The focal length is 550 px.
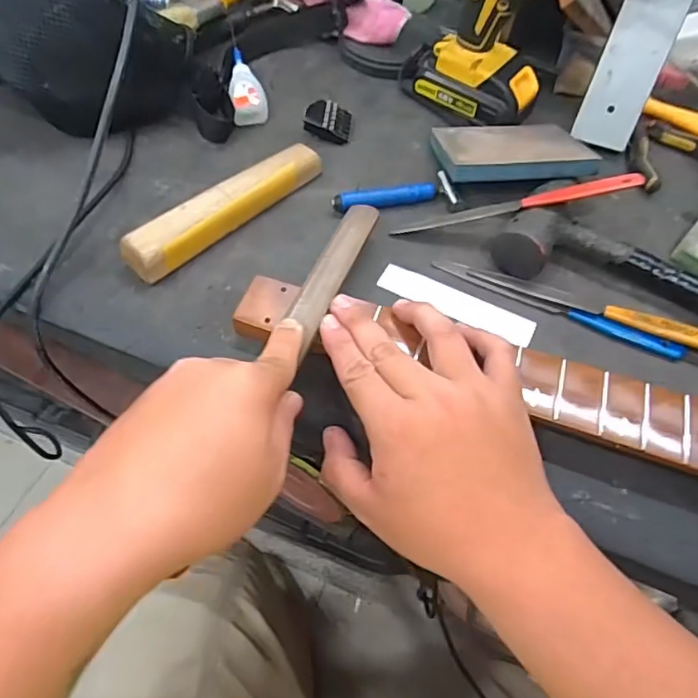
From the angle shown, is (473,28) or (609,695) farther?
(473,28)

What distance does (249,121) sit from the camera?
1.664 ft

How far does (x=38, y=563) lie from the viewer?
20.9cm

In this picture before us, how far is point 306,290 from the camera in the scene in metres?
0.370

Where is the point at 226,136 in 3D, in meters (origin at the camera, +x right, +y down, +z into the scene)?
(-0.111, -0.193, 0.496)

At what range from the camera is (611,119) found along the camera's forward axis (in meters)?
0.491

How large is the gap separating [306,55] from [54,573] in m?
0.547

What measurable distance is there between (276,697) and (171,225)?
0.392 m

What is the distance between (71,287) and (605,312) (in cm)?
39.0

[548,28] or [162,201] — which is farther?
[548,28]

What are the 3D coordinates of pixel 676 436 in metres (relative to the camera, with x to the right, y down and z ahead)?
(0.200, 0.053, 0.334)

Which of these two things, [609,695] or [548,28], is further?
[548,28]

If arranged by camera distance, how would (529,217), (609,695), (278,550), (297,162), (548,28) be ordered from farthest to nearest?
(278,550) > (548,28) > (297,162) > (529,217) > (609,695)

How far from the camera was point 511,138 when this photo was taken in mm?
480

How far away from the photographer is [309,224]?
44.7 centimetres

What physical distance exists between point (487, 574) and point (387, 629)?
2.590ft

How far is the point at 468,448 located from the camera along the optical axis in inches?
11.54

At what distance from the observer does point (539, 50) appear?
24.92 inches

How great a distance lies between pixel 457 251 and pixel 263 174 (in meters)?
0.167

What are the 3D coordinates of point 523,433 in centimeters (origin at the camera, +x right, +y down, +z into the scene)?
(9.9, 4.8, 31.1)

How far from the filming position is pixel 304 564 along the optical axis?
1.002 meters

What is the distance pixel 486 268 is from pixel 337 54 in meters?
0.315

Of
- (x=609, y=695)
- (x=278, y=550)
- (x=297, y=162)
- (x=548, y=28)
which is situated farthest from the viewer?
(x=278, y=550)
